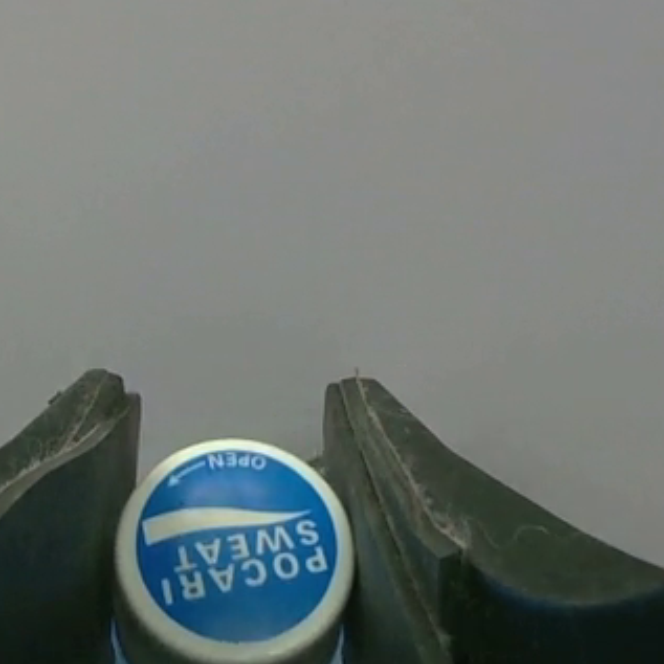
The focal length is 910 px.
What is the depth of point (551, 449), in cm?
33.5
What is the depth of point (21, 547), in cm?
7.8
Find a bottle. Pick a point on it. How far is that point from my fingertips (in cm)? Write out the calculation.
Where the fingertips would meet: pixel (230, 393), depth ~ 14.9 cm
Bottle: pixel (233, 545), depth ~ 10.7 cm
Ahead = object depth - fingertip depth = 10.7 - 14.9 = -4.2 cm
Right of the fingertips ~ 0.1 cm
Down from the fingertips ~ 1.3 cm
Total distance = sqrt(ahead**2 + right**2 + down**2) = sqrt((-4.2)**2 + 0.1**2 + 1.3**2) = 4.4 cm
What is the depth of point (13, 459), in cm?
10.2
